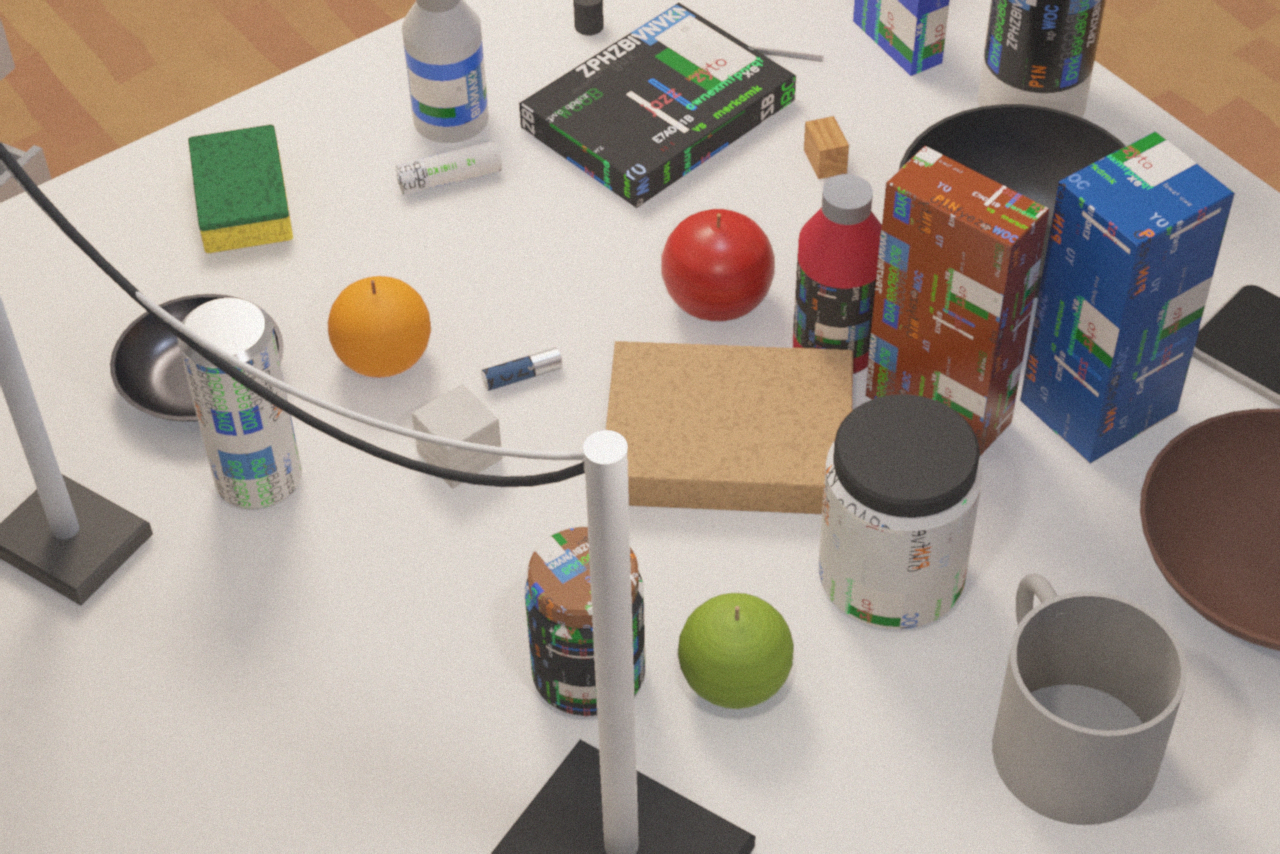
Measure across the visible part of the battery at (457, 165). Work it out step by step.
True size ~ 7.2 cm
Edges: (397, 180), (499, 155)
Size in the image = sqrt((499 - 397)**2 + (180 - 155)**2) = 105 px
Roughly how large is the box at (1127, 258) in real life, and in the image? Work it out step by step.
True size ~ 20.2 cm
Edges: (1077, 453), (1160, 135)
Size in the image = sqrt((1160 - 1077)**2 + (453 - 135)**2) = 329 px
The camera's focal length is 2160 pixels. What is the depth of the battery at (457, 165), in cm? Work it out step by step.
Distance = focal length * true size / size in the image = 2160 * 7.2 / 105 = 148.1 cm
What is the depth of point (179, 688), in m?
1.21
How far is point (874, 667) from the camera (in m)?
1.21
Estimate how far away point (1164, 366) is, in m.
1.28
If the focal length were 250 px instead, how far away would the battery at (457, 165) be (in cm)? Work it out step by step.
Distance = focal length * true size / size in the image = 250 * 7.2 / 105 = 17.1 cm
